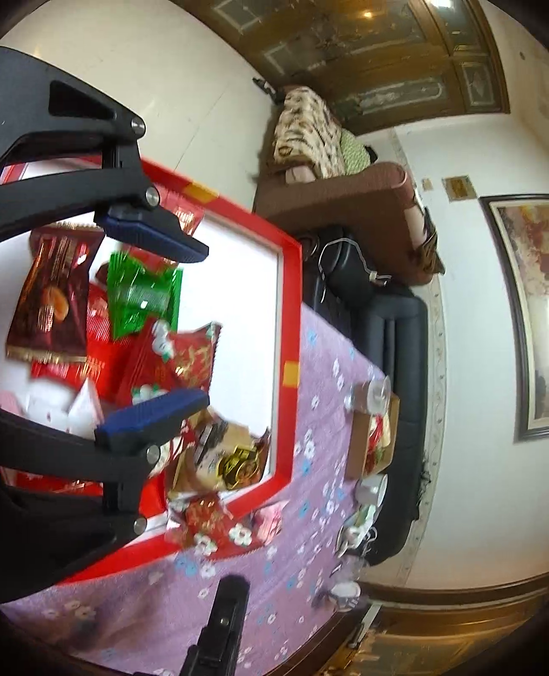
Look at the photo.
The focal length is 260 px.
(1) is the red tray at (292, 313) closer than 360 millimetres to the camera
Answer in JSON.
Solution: {"estimate": true}
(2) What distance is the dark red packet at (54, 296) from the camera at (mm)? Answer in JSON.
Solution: {"estimate_mm": 86}
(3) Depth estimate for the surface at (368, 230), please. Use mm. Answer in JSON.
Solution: {"estimate_mm": 1222}
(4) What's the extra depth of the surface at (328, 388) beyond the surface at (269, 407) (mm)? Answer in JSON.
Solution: {"estimate_mm": 124}
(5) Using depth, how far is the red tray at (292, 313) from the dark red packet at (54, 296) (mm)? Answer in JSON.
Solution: {"estimate_mm": 214}
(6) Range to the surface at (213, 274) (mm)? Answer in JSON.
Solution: {"estimate_mm": 200}
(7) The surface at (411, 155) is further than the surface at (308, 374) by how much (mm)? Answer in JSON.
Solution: {"estimate_mm": 1670}
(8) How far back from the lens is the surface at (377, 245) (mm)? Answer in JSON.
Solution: {"estimate_mm": 1297}
